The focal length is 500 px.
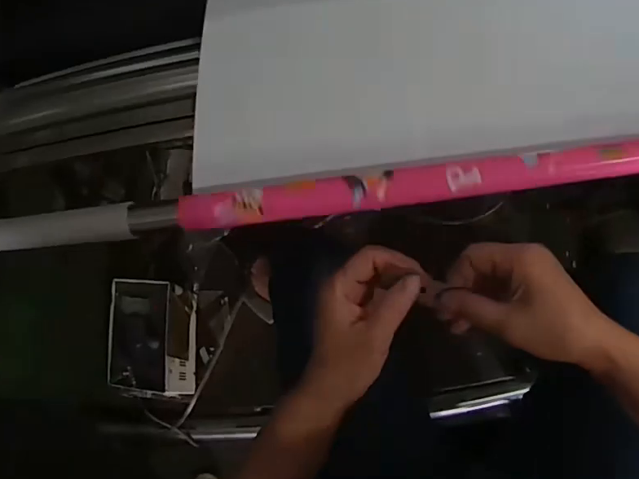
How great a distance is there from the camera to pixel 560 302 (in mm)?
297

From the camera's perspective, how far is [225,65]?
1.400 ft

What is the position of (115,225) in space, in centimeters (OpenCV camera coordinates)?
(-17.2, -0.6, 39.4)

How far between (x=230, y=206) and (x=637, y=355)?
306 mm

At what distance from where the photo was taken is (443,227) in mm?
1021

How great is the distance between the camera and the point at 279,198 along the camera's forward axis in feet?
1.214

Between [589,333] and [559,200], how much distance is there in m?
0.726

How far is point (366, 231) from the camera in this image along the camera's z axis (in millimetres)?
1039

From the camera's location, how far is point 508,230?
3.208ft

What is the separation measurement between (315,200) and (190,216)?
0.334 ft

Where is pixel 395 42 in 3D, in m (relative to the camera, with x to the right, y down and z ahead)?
(0.060, -0.168, 0.401)

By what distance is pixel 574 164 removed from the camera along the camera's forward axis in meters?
0.331

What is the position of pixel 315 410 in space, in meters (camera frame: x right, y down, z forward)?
(-0.008, 0.119, 0.338)

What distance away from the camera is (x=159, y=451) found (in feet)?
3.576

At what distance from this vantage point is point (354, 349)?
0.334 m
